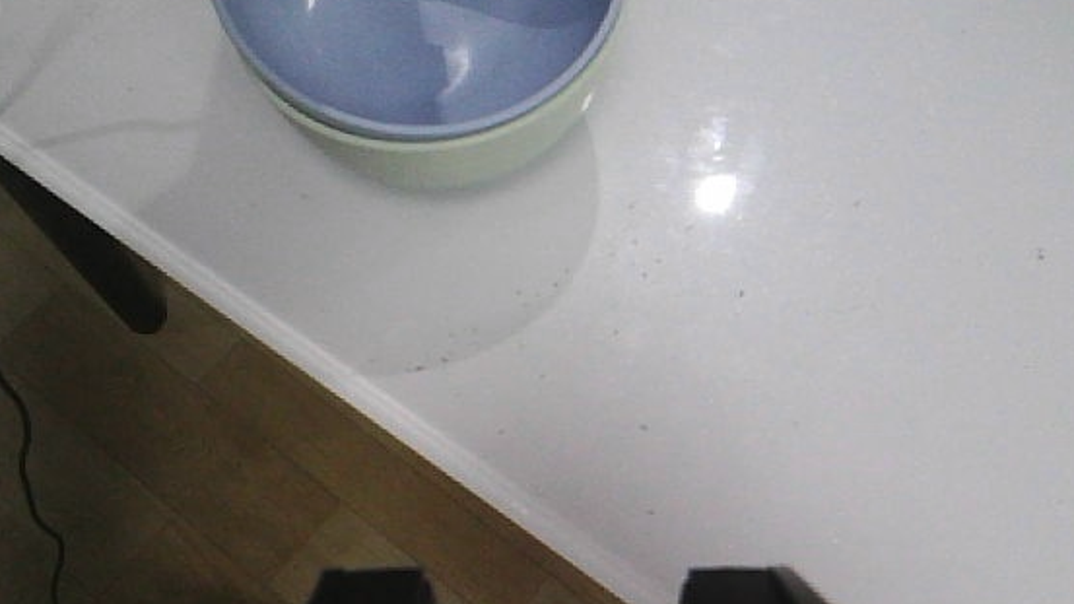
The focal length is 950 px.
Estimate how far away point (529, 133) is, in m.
0.31
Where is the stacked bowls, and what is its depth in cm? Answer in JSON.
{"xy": [416, 30], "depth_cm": 36.5}
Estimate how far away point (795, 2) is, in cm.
38.6
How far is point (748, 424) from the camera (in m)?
0.32
